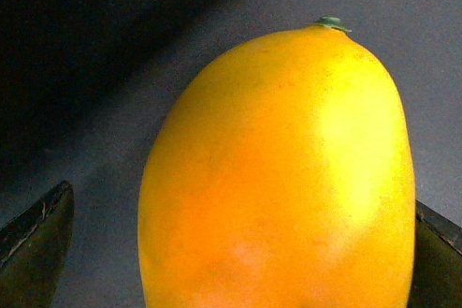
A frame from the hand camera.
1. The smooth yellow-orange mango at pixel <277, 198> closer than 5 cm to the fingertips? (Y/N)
Y
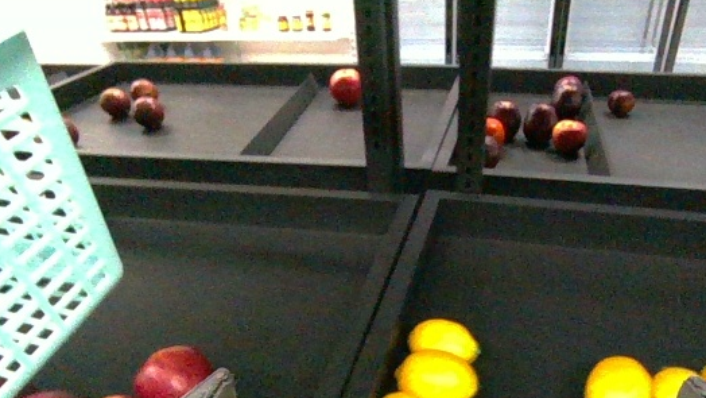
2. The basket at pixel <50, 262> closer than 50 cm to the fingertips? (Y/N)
Y
